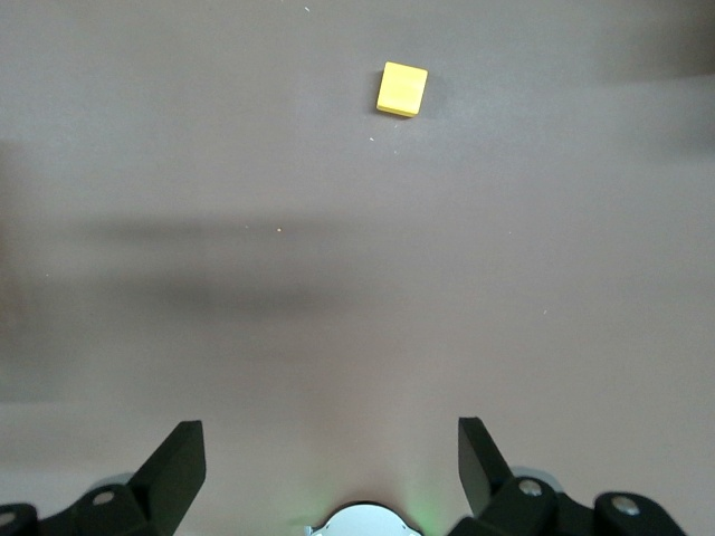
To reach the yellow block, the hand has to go right.
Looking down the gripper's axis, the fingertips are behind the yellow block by 37.3 centimetres.
